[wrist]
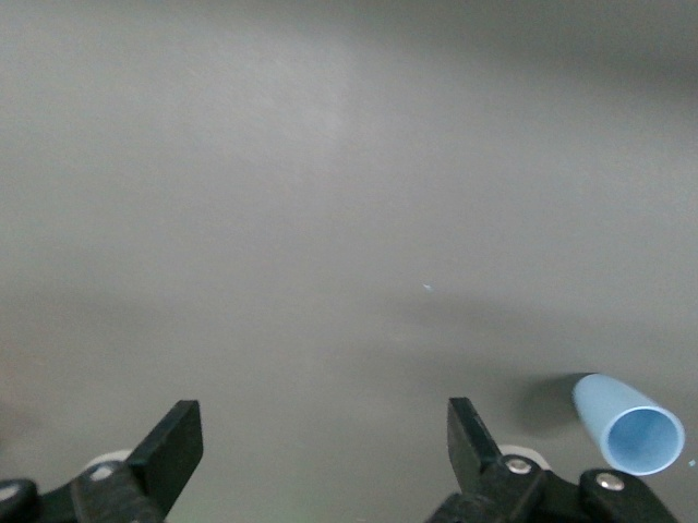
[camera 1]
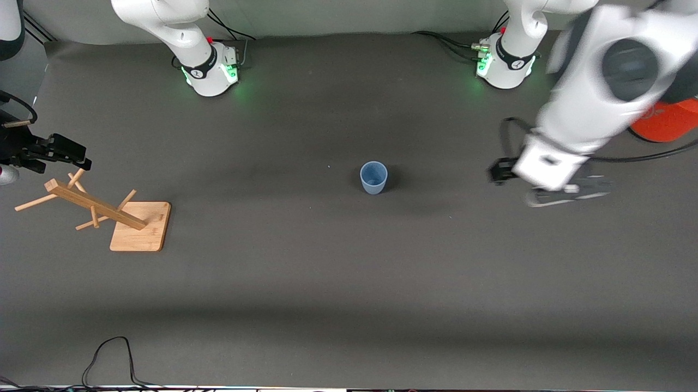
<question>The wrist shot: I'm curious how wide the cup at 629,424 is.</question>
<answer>8.0cm</answer>
